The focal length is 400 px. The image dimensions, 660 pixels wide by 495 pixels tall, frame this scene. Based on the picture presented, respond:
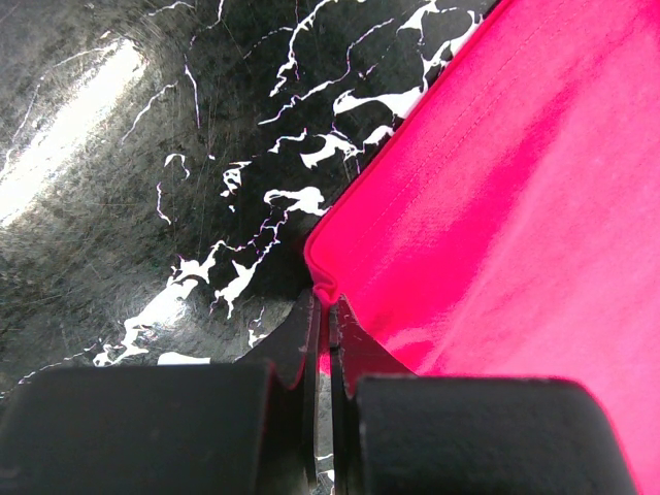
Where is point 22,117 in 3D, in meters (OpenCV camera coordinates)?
(-0.085, -0.037, 0.109)

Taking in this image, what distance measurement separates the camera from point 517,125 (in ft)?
0.48

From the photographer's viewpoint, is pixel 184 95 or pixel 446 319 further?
pixel 446 319

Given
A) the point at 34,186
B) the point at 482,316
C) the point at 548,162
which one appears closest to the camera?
the point at 34,186

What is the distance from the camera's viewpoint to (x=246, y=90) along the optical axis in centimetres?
12.2

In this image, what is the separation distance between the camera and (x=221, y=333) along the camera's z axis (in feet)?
0.49

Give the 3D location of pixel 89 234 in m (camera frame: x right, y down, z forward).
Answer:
(-0.076, -0.005, 0.124)

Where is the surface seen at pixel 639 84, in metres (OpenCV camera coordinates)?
(0.121, -0.066, 0.156)

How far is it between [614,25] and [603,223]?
0.08 metres

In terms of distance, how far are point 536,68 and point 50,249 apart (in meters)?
0.17

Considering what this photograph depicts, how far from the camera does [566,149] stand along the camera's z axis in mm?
157

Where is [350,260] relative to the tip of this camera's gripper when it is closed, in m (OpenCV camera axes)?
(0.009, -0.016, 0.000)

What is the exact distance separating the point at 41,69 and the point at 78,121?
1.5 cm

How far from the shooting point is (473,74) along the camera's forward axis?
0.450ft

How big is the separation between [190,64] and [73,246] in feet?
0.22

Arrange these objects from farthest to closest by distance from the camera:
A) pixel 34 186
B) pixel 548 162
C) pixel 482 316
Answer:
pixel 482 316 > pixel 548 162 > pixel 34 186

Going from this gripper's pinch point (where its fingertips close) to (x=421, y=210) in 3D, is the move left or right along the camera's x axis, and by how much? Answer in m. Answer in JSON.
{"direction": "right", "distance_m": 0.035}

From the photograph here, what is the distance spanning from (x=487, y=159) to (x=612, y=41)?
2.44 inches

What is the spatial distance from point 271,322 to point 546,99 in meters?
0.13

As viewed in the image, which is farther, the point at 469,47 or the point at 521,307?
the point at 521,307

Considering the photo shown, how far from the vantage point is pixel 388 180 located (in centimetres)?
14.3

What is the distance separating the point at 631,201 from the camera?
6.99 inches

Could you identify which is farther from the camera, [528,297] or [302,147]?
[528,297]

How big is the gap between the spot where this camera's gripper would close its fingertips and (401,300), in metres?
0.03

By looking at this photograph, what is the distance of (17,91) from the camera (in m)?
0.11

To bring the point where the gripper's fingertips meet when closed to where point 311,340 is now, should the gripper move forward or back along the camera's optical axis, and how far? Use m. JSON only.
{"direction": "back", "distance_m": 0.050}

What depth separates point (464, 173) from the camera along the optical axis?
149 mm
